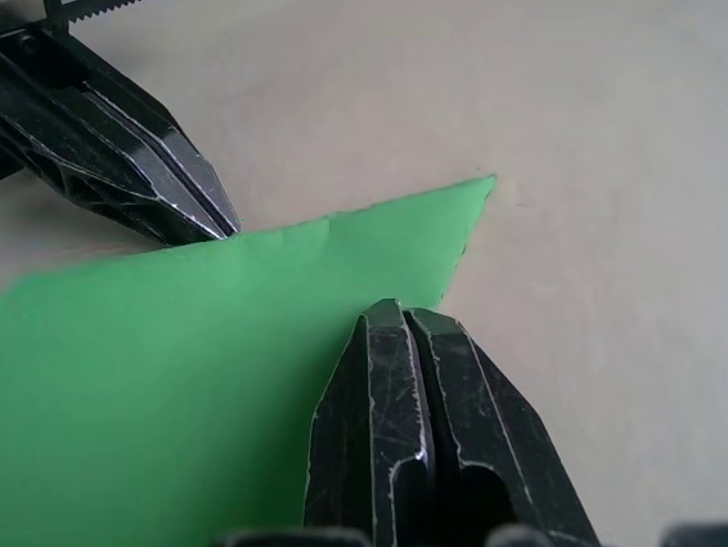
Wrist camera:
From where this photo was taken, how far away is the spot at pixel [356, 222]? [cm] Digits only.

12.3

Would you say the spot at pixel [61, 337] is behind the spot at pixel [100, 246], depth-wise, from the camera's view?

no

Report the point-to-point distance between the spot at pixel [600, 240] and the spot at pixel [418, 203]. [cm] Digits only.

4.3

